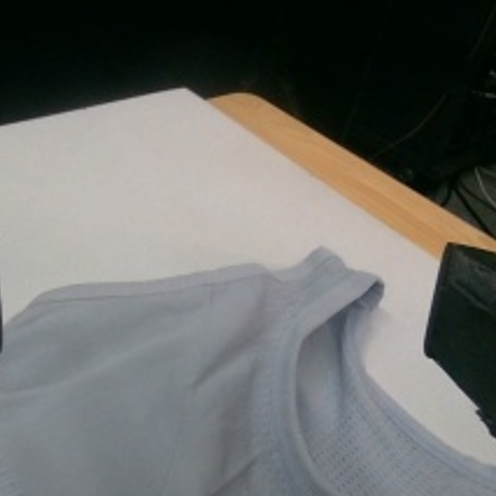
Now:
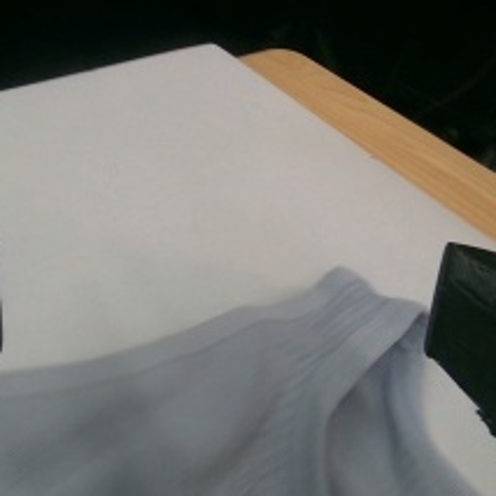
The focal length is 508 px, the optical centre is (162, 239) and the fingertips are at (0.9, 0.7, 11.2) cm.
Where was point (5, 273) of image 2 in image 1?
[6, 270]
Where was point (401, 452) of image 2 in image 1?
[346, 381]
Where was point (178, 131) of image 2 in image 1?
[156, 155]
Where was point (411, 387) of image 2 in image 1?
[358, 334]
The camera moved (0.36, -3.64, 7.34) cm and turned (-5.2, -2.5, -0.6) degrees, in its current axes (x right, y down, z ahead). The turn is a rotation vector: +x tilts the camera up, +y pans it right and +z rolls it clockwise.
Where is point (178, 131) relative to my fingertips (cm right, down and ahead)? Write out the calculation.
Match in image 1: (156, 155)
Lens distortion: small
Corrected for the turn = (156, 155) rotated by (5.2, 2.5, 0.6) degrees = (179, 107)
Shift in y = 107 - 131 = -24 px
Pixels from centre = 107 - 239 = -132 px
Depth = (focal length · move down - pixels from centre · move ahead) / shift = (508 · (-3.64) - (-132) · 7.34) / (-24) = (-1849.12 - (-968.88)) / (-24) = -880.24 / (-24) = 36.7 cm
Right of the camera = (x - centre x) · depth / focal length = (178 - 162) · 36.7 / 508 = 1.2 cm
Down from the camera = (y - centre y) · depth / focal length = (131 - 239) · 36.7 / 508 = -7.8 cm
Offset = (right, down, depth) - fingertips = (1.2, -7.8, 36.7) - (0.9, 0.7, 11.2) = (0.3, -8.5, 25.5) cm
Would closing now pinch that exact spot? no
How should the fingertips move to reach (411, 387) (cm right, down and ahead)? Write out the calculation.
Match in image 1: (358, 334)
Lens distortion: small
Corrected for the turn = (358, 334) rotated by (5.2, 2.5, 0.6) degrees = (380, 290)
Shift in y = 290 - 387 = -97 px
Pixels from centre = 290 - 239 = 51 px
Depth = (focal length · move down - pixels from centre · move ahead) / shift = (508 · (-3.64) - 51 · 7.34) / (-97) = (-1849.12 - 374.34) / (-97) = -2223.46 / (-97) = 22.9 cm
Right of the camera = (x - centre x) · depth / focal length = (411 - 162) · 22.9 / 508 = 11.2 cm
Down from the camera = (y - centre y) · depth / focal length = (387 - 239) · 22.9 / 508 = 6.7 cm
Offset = (right, down, depth) - fingertips = (11.2, 6.7, 22.9) - (0.9, 0.7, 11.2) = (10.3, 6.0, 11.7) cm
Would closing now pinch that exact spot? no
